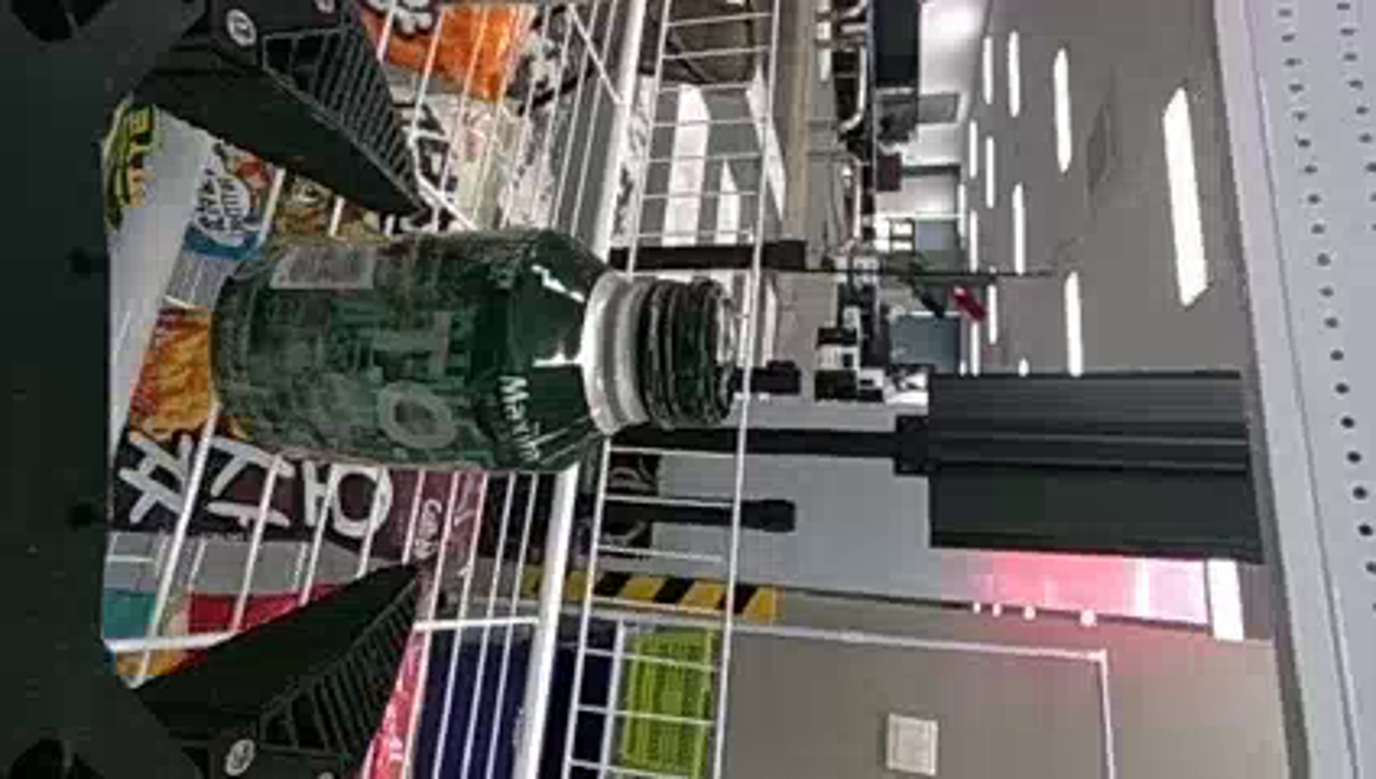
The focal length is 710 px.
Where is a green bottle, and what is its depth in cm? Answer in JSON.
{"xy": [452, 348], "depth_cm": 16.4}
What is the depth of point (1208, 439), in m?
1.157
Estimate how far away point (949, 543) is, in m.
1.278
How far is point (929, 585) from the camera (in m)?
1.872
